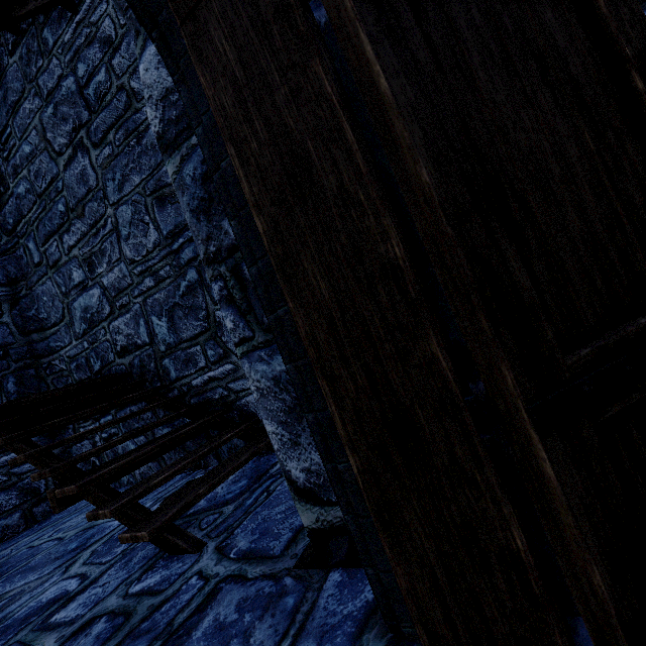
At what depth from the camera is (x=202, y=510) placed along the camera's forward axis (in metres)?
2.86

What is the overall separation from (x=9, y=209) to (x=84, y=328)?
2769mm

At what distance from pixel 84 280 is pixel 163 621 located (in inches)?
195

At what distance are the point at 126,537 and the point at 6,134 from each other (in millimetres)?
6926

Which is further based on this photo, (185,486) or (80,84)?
(80,84)

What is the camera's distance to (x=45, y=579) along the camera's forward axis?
2697 millimetres

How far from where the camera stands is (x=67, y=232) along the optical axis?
16.5ft

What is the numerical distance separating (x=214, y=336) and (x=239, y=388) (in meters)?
0.70

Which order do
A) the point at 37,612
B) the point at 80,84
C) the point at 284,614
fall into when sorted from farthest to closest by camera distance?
the point at 80,84, the point at 37,612, the point at 284,614

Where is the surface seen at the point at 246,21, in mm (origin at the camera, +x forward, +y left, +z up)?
(888, 209, 828)

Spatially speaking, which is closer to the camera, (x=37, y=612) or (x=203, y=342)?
(x=37, y=612)

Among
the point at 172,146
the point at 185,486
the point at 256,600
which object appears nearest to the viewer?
the point at 256,600

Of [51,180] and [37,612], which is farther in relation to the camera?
[51,180]

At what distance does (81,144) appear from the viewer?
4.62 metres

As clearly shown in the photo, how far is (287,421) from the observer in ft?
5.38

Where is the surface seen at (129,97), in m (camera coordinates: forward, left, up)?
(4.08, 2.44, 2.85)

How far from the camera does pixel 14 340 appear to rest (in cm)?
561

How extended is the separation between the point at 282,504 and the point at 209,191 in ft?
7.01

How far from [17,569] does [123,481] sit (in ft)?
6.42

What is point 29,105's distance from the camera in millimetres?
5047

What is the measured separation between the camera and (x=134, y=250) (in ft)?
14.4

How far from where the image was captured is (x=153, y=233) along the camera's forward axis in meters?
4.19

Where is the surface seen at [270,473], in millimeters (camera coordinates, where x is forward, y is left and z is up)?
(3102, 509, -1449)
